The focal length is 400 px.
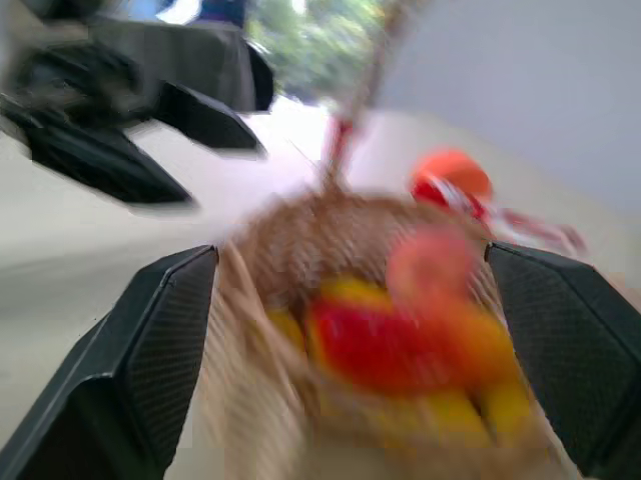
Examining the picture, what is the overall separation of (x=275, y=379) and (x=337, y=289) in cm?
13.3

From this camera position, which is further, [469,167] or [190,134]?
[469,167]

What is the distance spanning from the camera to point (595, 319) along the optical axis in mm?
64

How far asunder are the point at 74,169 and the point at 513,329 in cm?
16.3

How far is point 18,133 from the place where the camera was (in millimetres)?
151

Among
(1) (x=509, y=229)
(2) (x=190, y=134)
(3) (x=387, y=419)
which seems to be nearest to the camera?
(3) (x=387, y=419)

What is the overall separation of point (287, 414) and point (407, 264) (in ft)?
0.462

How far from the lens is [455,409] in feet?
0.637

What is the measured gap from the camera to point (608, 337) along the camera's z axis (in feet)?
0.200

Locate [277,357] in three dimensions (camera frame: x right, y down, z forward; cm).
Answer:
(-1.4, 4.3, 14.5)

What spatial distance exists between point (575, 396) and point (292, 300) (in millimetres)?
203

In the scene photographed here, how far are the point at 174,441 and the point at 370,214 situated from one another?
22.1 centimetres

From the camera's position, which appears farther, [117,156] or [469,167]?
[469,167]

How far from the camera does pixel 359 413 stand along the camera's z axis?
0.137m

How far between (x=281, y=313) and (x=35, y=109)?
6.24 inches

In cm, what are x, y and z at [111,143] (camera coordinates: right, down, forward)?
(-8.1, -3.8, 15.6)

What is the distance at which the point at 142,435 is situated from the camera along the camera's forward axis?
0.201 ft

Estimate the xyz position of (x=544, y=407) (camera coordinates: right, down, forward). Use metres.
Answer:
(0.045, 0.033, 0.077)

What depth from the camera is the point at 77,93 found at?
16.5 centimetres

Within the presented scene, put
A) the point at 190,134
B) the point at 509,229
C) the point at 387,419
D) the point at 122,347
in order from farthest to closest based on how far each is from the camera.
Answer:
the point at 509,229 > the point at 190,134 > the point at 387,419 > the point at 122,347

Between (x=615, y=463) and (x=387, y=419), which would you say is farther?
(x=387, y=419)

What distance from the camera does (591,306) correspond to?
6.6cm

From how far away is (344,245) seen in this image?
28.2cm
